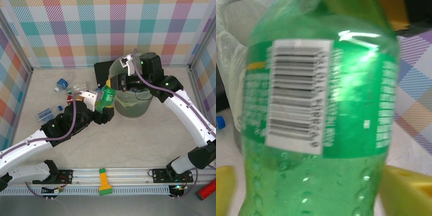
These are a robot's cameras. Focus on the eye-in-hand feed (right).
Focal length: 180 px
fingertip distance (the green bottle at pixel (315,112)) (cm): 4.4
